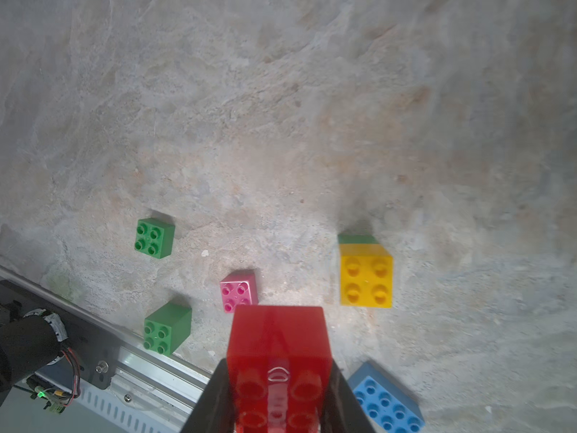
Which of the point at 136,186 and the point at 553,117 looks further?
the point at 136,186

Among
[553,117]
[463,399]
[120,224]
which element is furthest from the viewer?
[120,224]

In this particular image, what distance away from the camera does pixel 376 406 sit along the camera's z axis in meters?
0.229

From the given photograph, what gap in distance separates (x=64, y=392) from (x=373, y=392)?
0.396 meters

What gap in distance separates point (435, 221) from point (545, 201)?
0.260 feet

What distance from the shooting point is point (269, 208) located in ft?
0.806

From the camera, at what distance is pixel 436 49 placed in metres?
0.209

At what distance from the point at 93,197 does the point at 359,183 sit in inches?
12.05

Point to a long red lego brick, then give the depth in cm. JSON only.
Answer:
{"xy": [277, 348], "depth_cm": 7.5}

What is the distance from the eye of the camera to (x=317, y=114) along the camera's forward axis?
0.752 feet

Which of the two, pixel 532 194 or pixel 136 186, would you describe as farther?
pixel 136 186

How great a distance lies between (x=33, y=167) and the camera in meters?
0.296

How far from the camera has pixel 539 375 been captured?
0.718 ft

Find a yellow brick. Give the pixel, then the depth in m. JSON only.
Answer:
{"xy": [365, 280], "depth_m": 0.159}

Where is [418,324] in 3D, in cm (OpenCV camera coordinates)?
(12.2, 9.6, 23.3)

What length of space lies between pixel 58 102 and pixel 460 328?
1.593 ft

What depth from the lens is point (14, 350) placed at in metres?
0.248

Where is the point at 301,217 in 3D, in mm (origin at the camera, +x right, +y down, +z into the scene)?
(12, 2, 241)

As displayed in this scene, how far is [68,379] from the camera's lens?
303 millimetres
